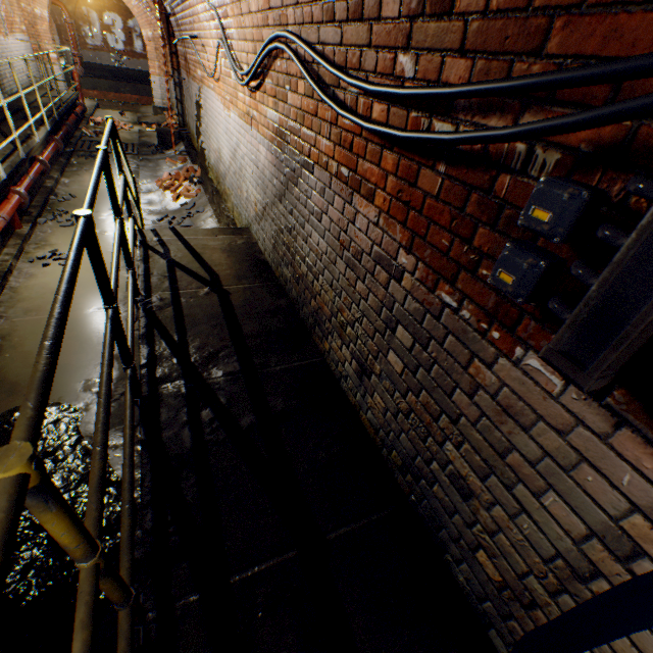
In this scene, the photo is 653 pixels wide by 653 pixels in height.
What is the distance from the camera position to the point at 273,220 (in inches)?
139

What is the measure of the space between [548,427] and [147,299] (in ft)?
10.4

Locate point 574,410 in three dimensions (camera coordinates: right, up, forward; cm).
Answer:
(76, -26, 100)

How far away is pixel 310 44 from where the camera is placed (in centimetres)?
205

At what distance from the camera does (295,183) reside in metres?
2.79

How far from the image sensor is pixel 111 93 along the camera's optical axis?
901 inches

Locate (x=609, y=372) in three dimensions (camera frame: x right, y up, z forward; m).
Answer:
(0.68, -0.11, 0.79)

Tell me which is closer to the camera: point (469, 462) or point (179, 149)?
point (469, 462)

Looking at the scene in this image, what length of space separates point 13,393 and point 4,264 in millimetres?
2521

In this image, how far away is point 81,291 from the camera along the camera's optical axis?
15.0 feet

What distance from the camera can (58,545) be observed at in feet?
7.34

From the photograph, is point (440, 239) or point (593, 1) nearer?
point (593, 1)

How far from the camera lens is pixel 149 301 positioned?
9.96 ft

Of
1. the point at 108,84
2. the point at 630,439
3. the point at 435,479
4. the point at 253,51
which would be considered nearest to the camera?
the point at 630,439

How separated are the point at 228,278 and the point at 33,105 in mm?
10312

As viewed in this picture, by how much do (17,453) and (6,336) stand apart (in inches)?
172

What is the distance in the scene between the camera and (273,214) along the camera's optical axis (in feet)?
11.4

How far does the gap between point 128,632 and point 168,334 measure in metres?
1.98

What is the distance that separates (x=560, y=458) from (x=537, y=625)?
64 centimetres

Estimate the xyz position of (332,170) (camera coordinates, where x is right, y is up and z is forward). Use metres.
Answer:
(0.04, 1.03, 2.15)

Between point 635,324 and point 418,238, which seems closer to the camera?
point 635,324

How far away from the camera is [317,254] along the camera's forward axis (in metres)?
2.60

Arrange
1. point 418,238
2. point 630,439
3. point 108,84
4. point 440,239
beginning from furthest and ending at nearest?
1. point 108,84
2. point 418,238
3. point 440,239
4. point 630,439
